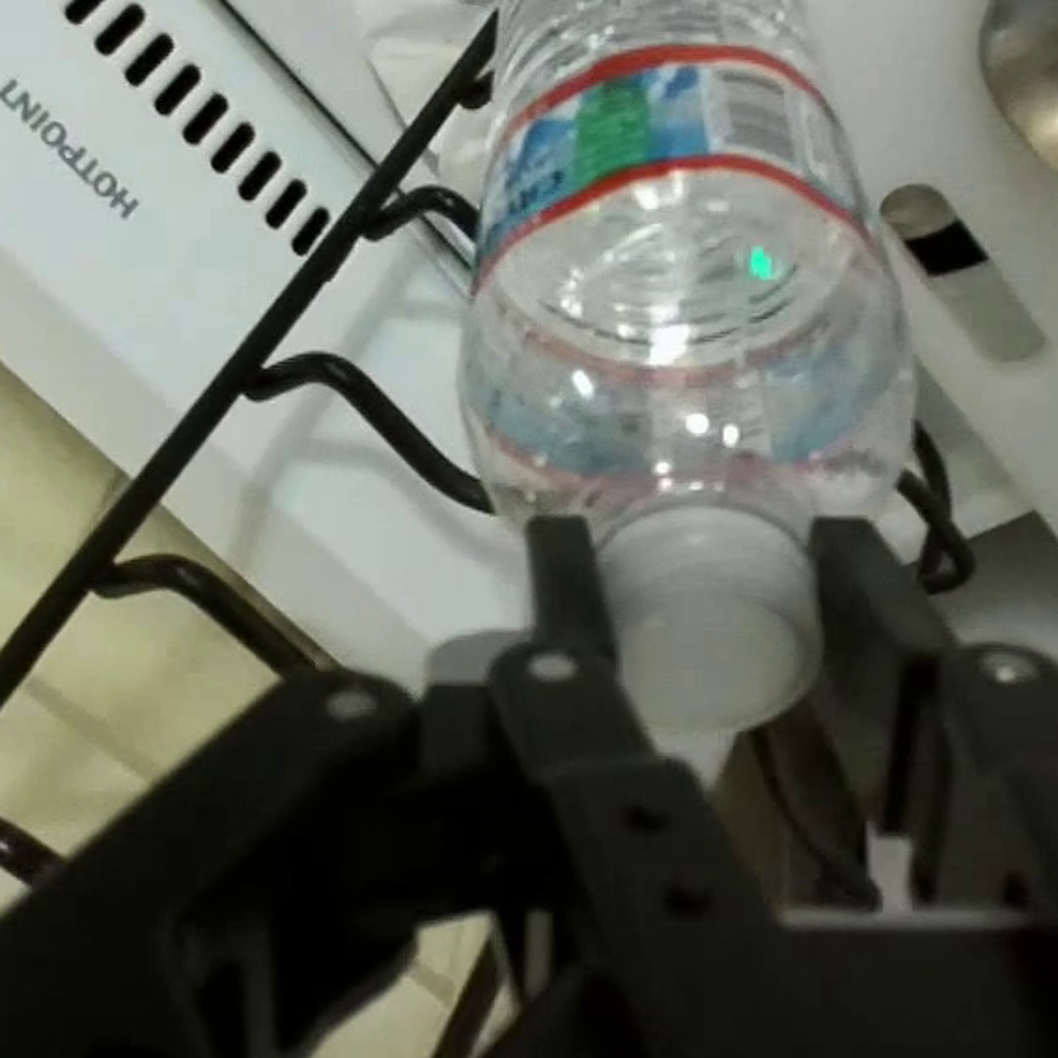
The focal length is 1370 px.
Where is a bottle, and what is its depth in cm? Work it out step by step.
Pixel: (687, 372)
Edges: (459, 389), (882, 246)
Size in pixels = sqrt((882 - 459)^2 + (389 - 246)^2) = 447 px
Actual size ≈ 6.1 cm
Depth = focal length * actual size / size in pixels = 1370 * 6.1 / 447 = 18.7 cm
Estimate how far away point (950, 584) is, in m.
0.434
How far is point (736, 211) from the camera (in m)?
0.182
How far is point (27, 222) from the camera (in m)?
0.350
